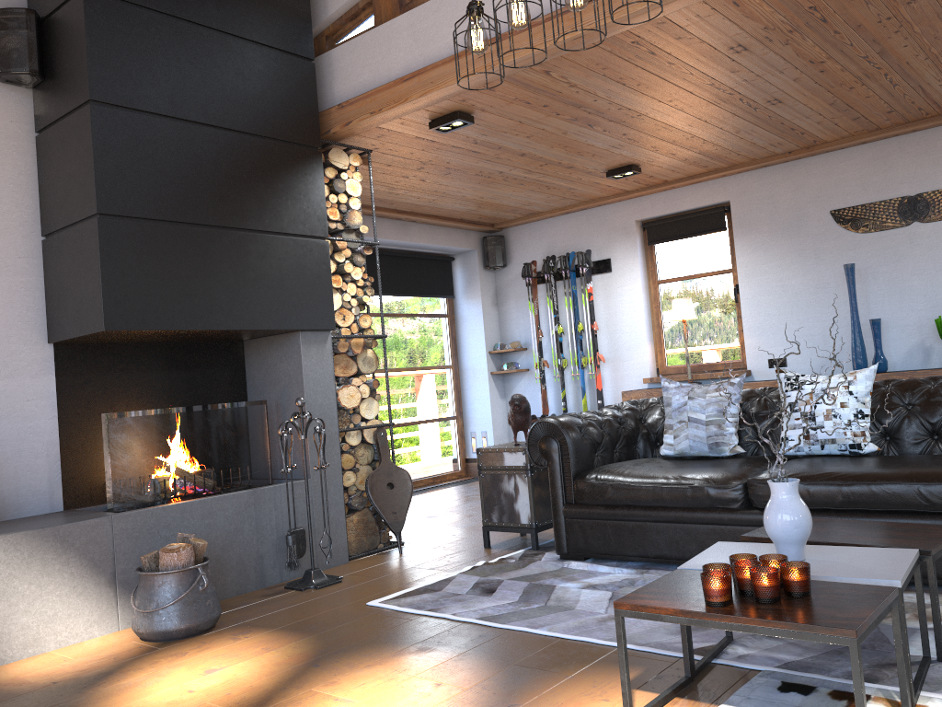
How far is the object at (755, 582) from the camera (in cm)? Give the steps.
Edges: (701, 580), (810, 576)
True span ≈ 30.1 cm
Span in the image = √((810 - 701)² + (580 - 576)²) = 109 px
Focal length ≈ 820 px
Distance from the camera = focal length × true span / span in the image = 820 × 30.1 / 109 = 226.4 cm
